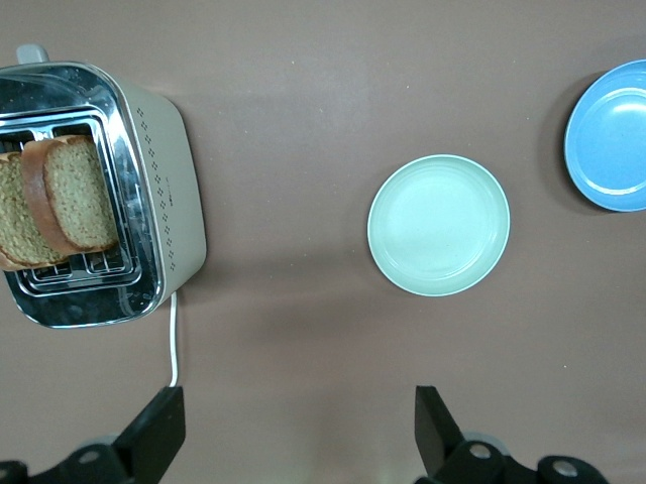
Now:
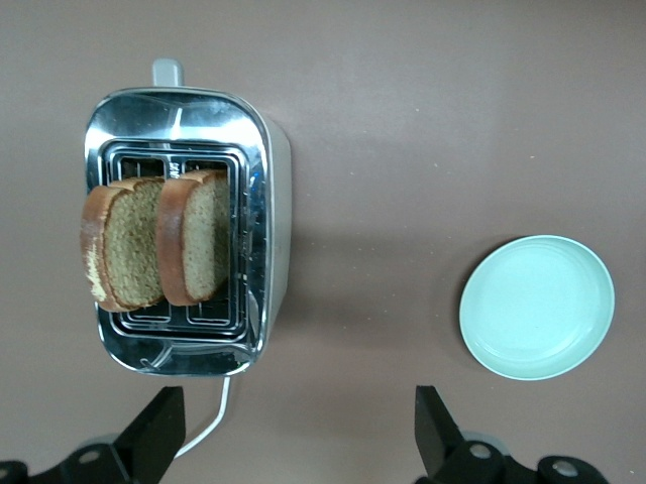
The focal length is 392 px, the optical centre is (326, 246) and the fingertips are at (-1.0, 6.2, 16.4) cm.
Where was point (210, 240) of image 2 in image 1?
[93, 196]
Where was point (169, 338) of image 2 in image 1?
[75, 291]
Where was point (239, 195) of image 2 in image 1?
[107, 151]
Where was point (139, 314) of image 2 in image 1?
[47, 275]
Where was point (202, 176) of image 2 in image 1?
[67, 138]
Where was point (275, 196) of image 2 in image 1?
[141, 147]
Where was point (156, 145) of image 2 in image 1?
[24, 118]
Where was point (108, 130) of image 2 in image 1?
out of view
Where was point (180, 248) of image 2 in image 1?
[48, 198]
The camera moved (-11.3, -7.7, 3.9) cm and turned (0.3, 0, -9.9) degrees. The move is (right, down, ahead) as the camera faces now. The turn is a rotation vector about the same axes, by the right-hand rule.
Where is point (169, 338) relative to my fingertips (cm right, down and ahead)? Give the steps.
Same point in image 1: (75, 291)
Lens distortion: small
With the camera's turn undone = (75, 291) rotated by (-0.3, 0, 9.9) degrees = (71, 249)
Parallax in x = 71 - 169 = -98 px
Pixels from centre = 71 - 326 = -255 px
Depth = (focal length * move right - pixels from centre * move ahead) / parallax = (392 * (-11.3) - (-255) * 3.9) / (-98) = (-4429.6 - (-994.5)) / (-98) = -3435.1 / (-98) = 35.1 cm
Right of the camera ≈ -14.2 cm
Down from the camera ≈ 8.3 cm
From the fingertips = (right, down, depth) - fingertips = (-14.2, 8.3, 35.1) - (-1.0, 6.2, 16.4) = (-13.2, 2.1, 18.7) cm
Between the fingers? no
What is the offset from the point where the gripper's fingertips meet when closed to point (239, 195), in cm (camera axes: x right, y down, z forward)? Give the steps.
Same point in image 1: (107, 151)
Lens distortion: small
With the camera's turn undone = (107, 151) rotated by (-0.3, 0, 9.9) degrees = (127, 117)
Parallax in x = 127 - 239 = -112 px
Pixels from centre = 127 - 326 = -199 px
Depth = (focal length * move right - pixels from centre * move ahead) / parallax = (392 * (-11.3) - (-199) * 3.9) / (-112) = (-4429.6 - (-776.1)) / (-112) = -3653.5 / (-112) = 32.6 cm
Right of the camera = (x - centre x) * depth / focal length = (239 - 326) * 32.6 / 392 = -7.2 cm
Down from the camera = (y - centre y) * depth / focal length = (195 - 246) * 32.6 / 392 = -4.2 cm
From the fingertips = (right, down, depth) - fingertips = (-7.2, -4.2, 32.6) - (-1.0, 6.2, 16.4) = (-6.2, -10.4, 16.2) cm
Between the fingers? no
